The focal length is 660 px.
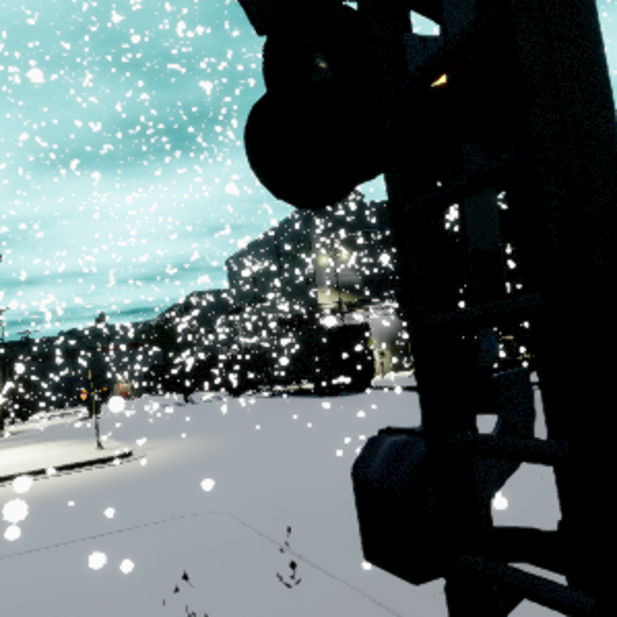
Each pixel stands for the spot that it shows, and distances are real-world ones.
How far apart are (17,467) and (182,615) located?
59.6 ft

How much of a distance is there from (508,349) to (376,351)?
80.6 feet

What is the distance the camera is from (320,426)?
78.0 feet

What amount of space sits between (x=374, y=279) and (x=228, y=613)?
51964 mm

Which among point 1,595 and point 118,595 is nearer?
point 118,595

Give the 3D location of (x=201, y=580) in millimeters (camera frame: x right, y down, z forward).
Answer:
(-1174, 2971, 7157)

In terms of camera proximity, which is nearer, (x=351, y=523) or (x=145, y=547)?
(x=145, y=547)

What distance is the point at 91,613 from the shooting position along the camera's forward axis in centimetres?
660

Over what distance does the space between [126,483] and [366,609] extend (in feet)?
40.2

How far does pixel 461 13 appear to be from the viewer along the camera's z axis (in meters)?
4.15

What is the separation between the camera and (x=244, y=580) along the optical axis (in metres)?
6.93

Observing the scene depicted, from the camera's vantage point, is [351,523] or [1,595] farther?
[351,523]

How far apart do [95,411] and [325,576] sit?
1878 centimetres

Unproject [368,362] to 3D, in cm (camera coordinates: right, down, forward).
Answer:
(354, 327, 3952)

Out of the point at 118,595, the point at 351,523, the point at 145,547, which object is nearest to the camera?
the point at 118,595

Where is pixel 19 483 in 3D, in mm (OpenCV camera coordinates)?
(-1682, 1025, 3818)

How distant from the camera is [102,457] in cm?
2118

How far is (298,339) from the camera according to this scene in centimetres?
4221

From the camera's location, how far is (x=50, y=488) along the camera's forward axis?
17.9 metres

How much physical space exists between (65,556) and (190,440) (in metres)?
16.3

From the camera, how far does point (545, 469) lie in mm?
11474

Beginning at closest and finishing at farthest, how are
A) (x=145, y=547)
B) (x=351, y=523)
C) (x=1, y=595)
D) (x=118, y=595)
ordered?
(x=118, y=595) < (x=1, y=595) < (x=145, y=547) < (x=351, y=523)

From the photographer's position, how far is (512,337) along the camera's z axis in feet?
107
